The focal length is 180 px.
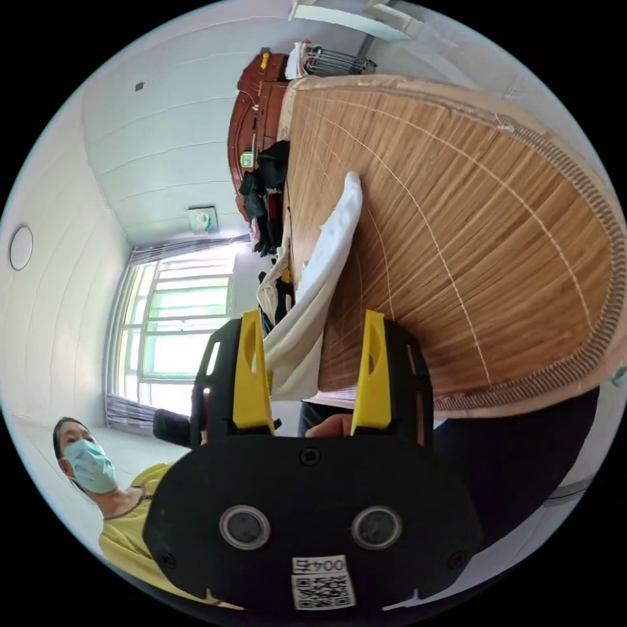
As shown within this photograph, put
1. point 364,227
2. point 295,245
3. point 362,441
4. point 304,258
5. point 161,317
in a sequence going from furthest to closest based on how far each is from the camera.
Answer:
point 161,317, point 295,245, point 304,258, point 364,227, point 362,441

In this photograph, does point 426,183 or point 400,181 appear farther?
point 400,181

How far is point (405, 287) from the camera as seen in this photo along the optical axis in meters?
0.156

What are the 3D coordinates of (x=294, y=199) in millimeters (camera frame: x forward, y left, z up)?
(883, 112, 656)

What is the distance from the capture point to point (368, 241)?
0.246m

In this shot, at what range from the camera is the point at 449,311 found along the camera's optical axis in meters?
0.107

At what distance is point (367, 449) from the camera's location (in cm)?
4.6

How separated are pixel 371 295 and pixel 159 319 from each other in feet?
10.121

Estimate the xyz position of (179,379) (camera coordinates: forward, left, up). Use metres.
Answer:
(1.936, 1.796, -0.802)

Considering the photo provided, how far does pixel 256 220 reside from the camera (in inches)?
61.75

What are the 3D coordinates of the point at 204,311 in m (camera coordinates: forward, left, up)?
(2.421, 1.652, 0.096)

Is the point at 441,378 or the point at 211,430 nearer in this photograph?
the point at 211,430

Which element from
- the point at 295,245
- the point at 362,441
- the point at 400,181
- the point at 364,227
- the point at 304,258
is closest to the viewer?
the point at 362,441

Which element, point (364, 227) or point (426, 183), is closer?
point (426, 183)

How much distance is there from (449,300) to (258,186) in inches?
78.55

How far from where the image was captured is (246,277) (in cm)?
261.7

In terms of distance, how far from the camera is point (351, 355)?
0.268 meters

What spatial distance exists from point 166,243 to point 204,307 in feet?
4.913

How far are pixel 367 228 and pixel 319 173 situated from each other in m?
0.385

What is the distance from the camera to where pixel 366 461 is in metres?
0.043

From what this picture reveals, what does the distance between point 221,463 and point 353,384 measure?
24.4 cm

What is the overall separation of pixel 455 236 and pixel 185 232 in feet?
11.417

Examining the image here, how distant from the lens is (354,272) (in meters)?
0.282
